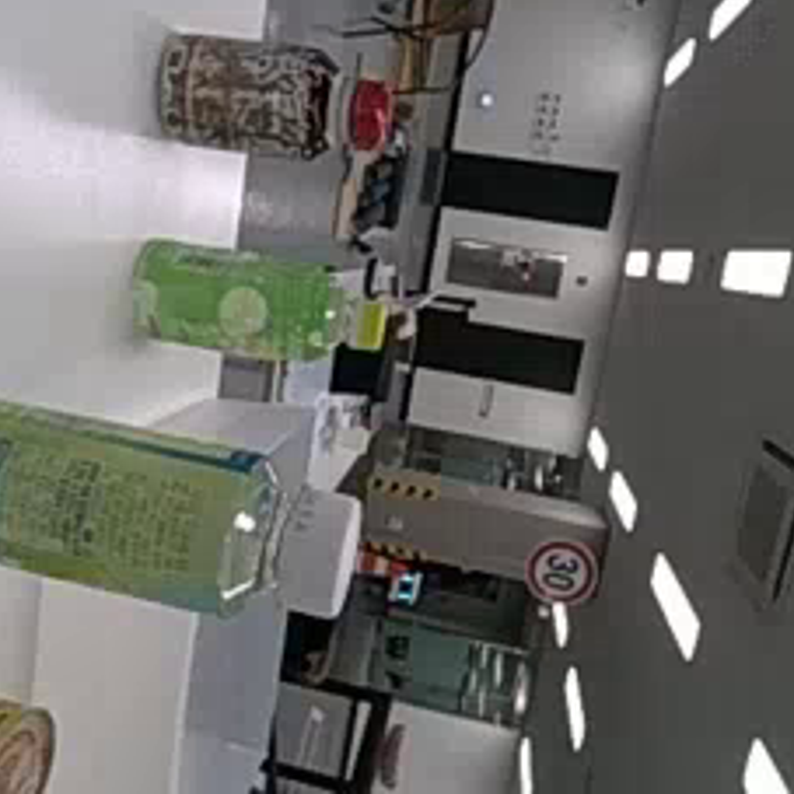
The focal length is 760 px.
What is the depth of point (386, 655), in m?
10.29
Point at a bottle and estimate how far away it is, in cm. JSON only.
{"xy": [148, 515], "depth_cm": 23.3}
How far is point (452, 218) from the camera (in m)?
9.09
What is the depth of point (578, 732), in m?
6.89
